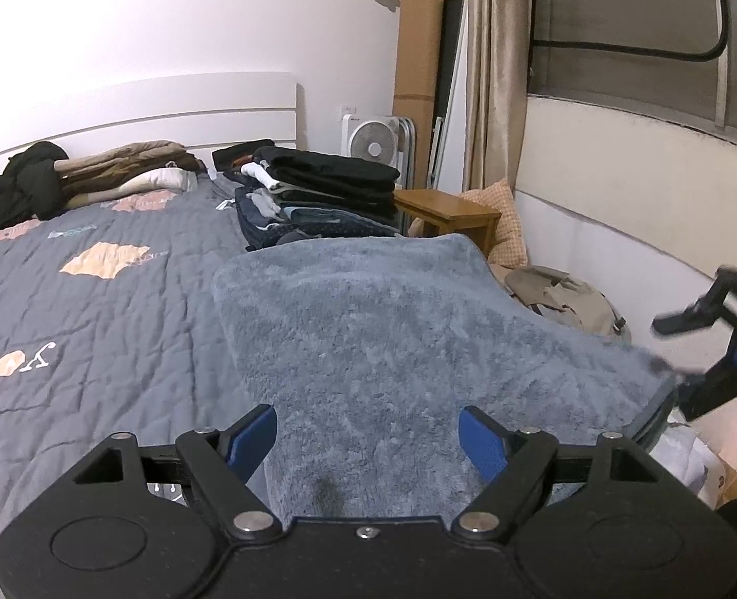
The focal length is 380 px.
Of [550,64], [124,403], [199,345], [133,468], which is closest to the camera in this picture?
[133,468]

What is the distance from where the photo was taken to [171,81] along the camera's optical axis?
53.33 inches

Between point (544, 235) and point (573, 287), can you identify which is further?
point (544, 235)

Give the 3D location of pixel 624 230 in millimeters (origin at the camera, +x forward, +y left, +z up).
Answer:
(955, -765, 217)

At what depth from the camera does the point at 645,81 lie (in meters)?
0.79

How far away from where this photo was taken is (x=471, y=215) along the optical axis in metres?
1.16

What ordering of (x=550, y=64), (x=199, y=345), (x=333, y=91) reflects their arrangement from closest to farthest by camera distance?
(x=199, y=345), (x=550, y=64), (x=333, y=91)

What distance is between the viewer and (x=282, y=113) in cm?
160.4

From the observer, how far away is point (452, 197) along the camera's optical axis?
4.407ft

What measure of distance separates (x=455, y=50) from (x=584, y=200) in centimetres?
90.7

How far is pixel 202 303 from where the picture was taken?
48.8 cm

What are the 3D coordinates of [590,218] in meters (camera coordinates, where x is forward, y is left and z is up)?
(1.067, -0.707, 0.267)

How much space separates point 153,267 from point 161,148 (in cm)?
92.9

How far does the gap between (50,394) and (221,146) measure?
1493mm

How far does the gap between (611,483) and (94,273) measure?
28.89 inches

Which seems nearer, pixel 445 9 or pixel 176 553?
pixel 176 553

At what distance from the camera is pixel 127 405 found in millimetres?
304

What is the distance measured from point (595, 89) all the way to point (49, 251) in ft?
5.26

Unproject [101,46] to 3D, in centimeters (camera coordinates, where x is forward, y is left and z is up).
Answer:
(115.7, 123.4, 120.2)

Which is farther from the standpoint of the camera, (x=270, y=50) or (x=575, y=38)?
(x=270, y=50)

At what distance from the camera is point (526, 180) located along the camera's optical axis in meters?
1.28

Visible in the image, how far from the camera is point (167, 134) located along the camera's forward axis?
56.25 inches

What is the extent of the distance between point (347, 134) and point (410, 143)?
0.29 meters
